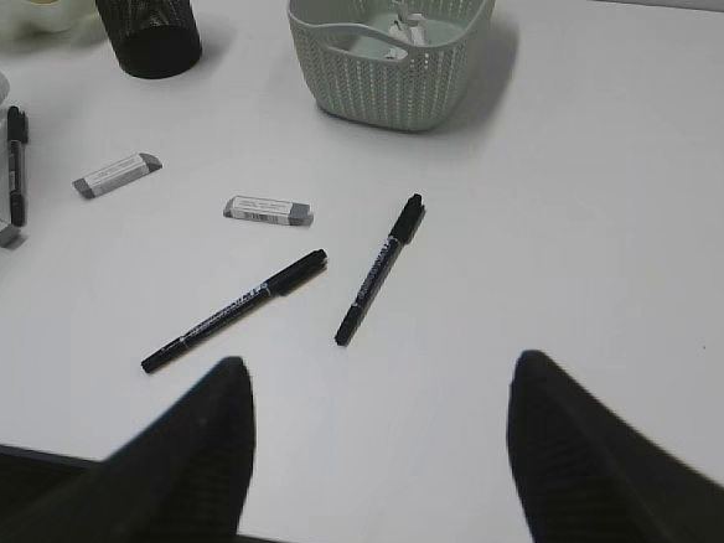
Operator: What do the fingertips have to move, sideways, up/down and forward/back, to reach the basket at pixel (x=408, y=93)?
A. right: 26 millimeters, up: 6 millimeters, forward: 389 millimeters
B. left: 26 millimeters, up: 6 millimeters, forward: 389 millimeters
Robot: A. right: 26 millimeters, up: 6 millimeters, forward: 389 millimeters
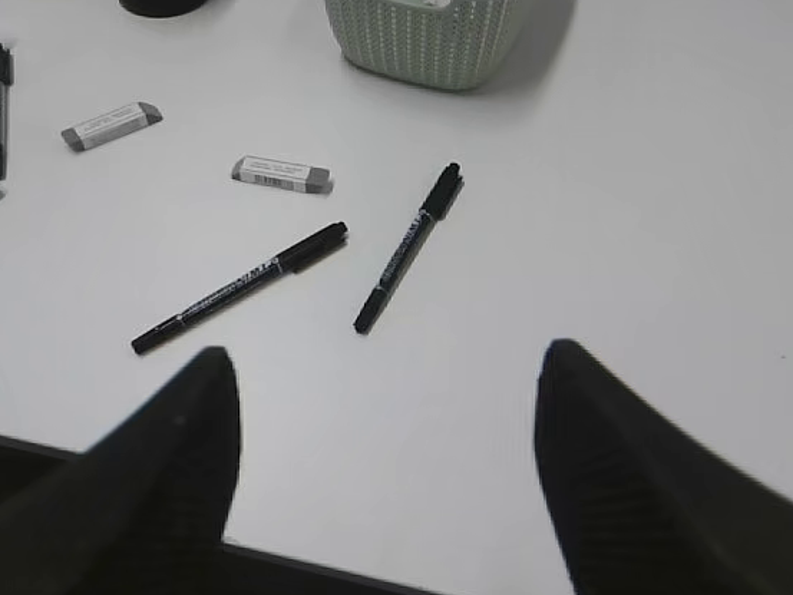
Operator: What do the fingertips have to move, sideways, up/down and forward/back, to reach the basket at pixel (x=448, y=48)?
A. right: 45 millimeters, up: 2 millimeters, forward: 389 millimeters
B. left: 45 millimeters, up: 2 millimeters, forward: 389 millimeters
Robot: A. right: 45 millimeters, up: 2 millimeters, forward: 389 millimeters
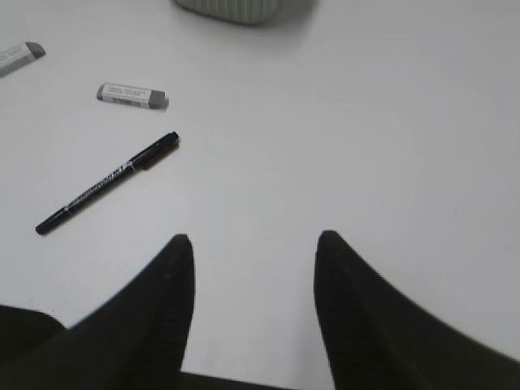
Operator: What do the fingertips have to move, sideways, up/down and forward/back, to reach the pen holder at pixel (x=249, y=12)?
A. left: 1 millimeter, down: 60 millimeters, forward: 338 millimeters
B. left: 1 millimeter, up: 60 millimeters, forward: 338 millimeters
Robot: B. left: 1 millimeter, up: 60 millimeters, forward: 338 millimeters
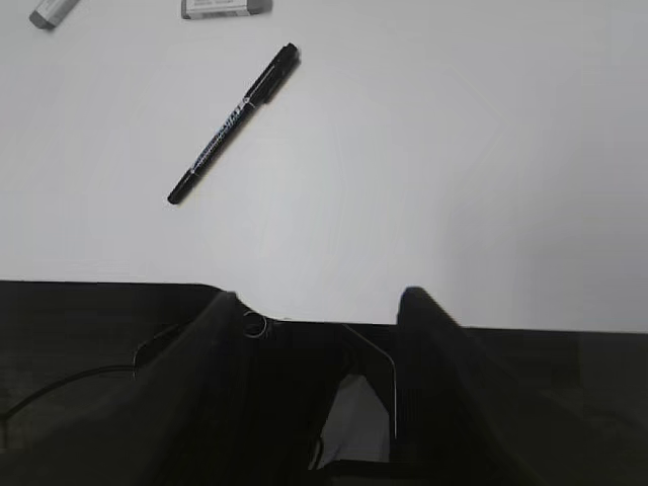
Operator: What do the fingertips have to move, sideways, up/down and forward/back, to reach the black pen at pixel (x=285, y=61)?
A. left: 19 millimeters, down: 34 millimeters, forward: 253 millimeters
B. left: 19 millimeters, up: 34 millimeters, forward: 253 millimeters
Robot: B. left: 19 millimeters, up: 34 millimeters, forward: 253 millimeters
